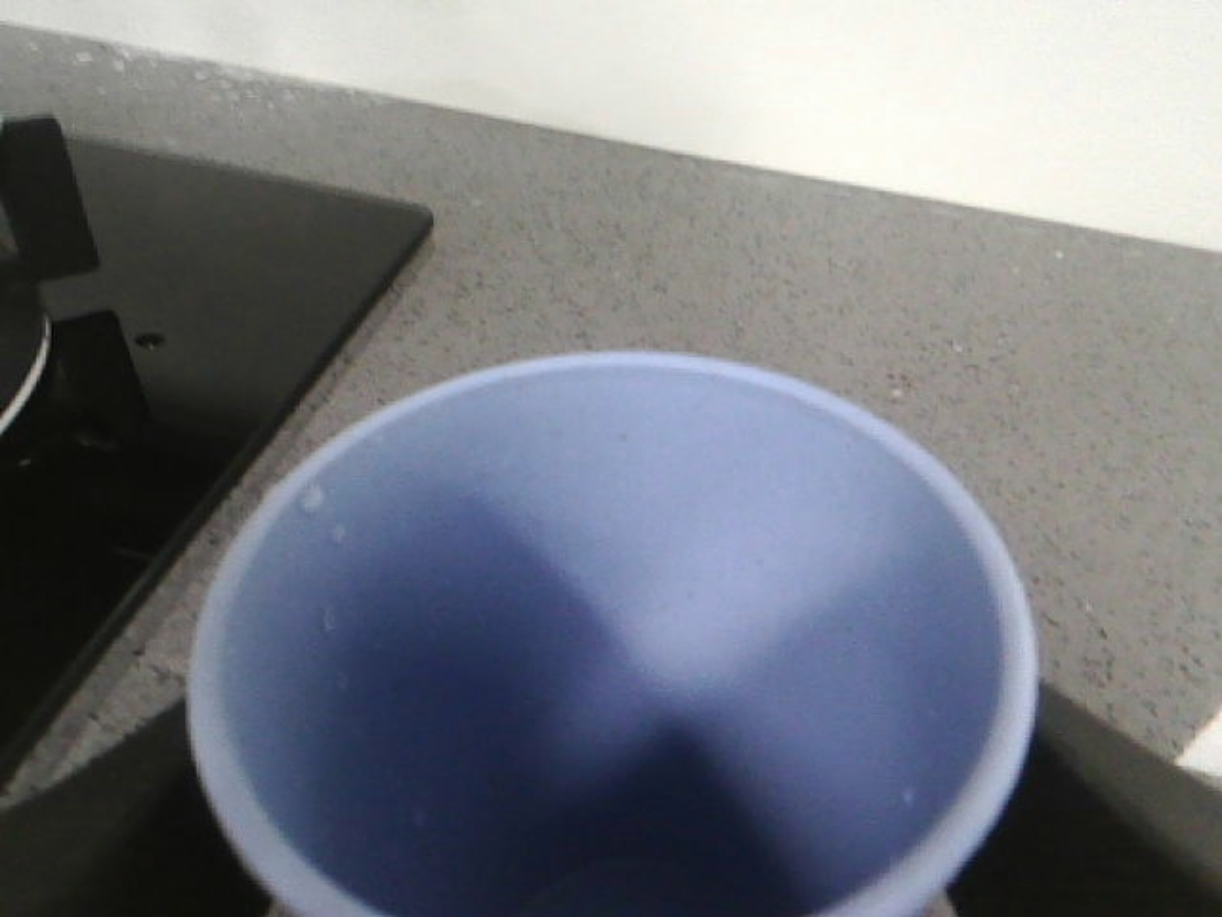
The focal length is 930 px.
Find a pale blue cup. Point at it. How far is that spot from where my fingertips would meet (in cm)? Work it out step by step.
Where the fingertips would meet: at (624, 692), depth ≈ 11.7 cm
Pale blue cup: at (611, 631), depth ≈ 12.8 cm
Ahead = object depth − fingertip depth = 12.8 − 11.7 = 1.1 cm
Right of the fingertips ≈ -0.2 cm
Down from the fingertips ≈ -0.5 cm
Distance = √(ahead² + right² + down²) = √(1.1² + (-0.2)² + (-0.5)²) = 1.2 cm
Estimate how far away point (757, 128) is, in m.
0.420
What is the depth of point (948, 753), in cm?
9.1
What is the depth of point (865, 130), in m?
0.410
